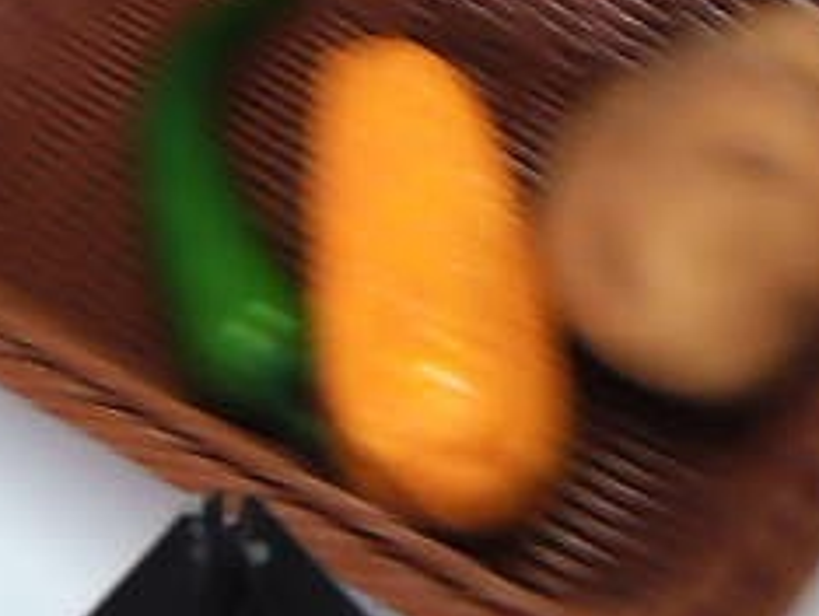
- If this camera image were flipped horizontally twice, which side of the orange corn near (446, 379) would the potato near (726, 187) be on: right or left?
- Right.
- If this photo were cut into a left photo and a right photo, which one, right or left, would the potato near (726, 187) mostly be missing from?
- Left.
